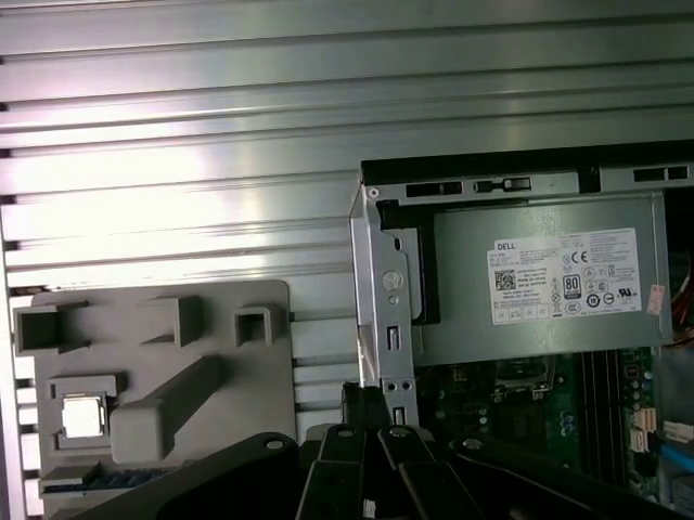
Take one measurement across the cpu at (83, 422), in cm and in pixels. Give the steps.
Physical span ≈ 3.5 cm
Opposite edges: (83, 395), (83, 438)
Span in the image = 438 − 395 = 43 px
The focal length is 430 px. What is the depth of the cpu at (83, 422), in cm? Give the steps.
Depth = focal length × physical span ÷ span in the image = 430 × 3.5 ÷ 43 = 35.0 cm
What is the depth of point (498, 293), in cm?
21.6
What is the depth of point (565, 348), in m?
0.218
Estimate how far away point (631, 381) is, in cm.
35.7
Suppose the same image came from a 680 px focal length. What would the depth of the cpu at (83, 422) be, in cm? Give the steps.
Depth = focal length × physical span ÷ span in the image = 680 × 3.5 ÷ 43 = 55.3 cm
